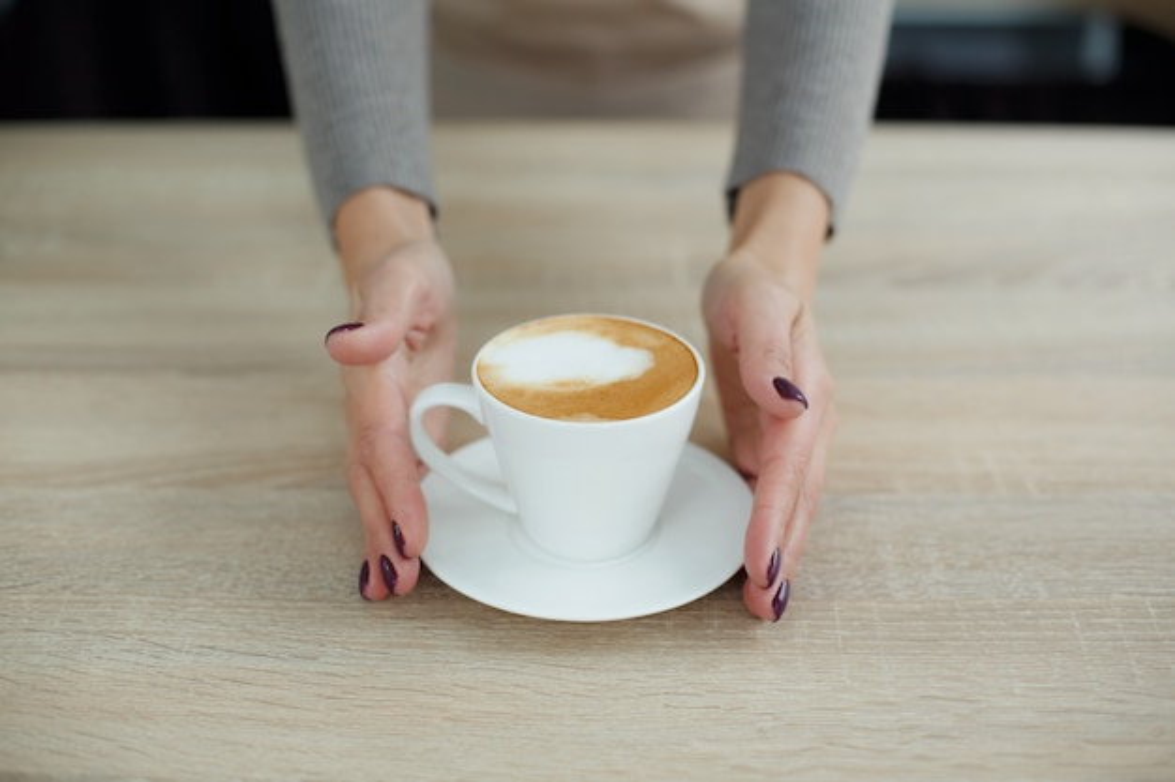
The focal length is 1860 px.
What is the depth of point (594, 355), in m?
0.82
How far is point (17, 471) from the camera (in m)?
0.90
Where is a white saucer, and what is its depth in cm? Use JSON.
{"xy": [592, 586], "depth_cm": 78.9}
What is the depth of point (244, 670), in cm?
76.0
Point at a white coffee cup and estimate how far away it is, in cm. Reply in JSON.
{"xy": [567, 443], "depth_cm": 76.3}
